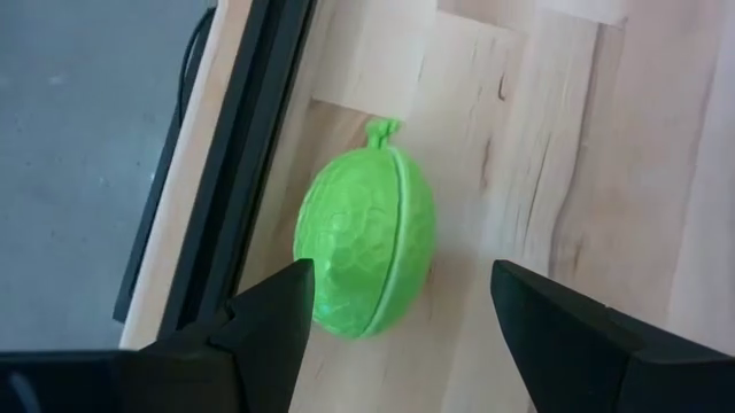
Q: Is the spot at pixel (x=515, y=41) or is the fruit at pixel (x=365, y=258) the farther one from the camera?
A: the spot at pixel (x=515, y=41)
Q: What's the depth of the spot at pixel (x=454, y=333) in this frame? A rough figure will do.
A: 16 centimeters
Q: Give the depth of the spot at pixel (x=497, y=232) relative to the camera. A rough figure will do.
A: 16 centimeters
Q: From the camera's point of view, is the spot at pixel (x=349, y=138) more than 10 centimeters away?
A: yes
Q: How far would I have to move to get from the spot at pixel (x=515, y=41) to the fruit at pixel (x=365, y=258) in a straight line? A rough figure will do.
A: 12 centimeters
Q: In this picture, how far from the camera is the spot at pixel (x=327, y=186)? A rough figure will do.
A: 13 centimeters
